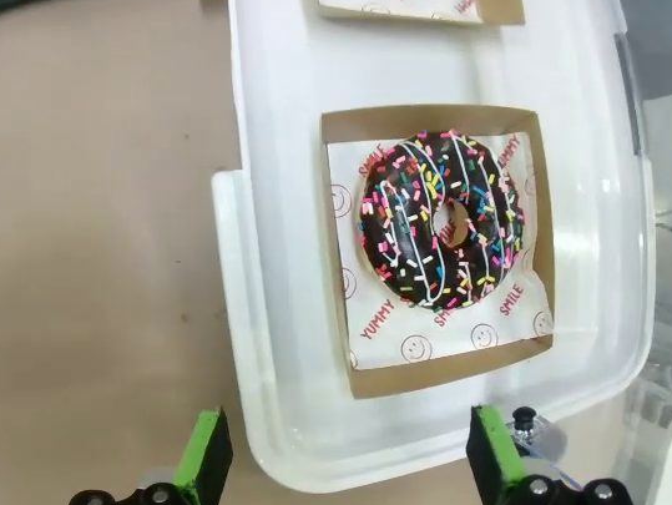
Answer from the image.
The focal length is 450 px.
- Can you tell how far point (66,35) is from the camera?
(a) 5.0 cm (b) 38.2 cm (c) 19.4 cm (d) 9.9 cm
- c
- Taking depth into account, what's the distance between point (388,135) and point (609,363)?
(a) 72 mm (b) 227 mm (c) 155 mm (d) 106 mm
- b
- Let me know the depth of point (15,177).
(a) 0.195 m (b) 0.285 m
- a
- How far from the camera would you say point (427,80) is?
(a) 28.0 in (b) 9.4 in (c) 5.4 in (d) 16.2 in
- b
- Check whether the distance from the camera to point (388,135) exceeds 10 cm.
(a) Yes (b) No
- a
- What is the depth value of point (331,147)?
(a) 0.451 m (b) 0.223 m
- b
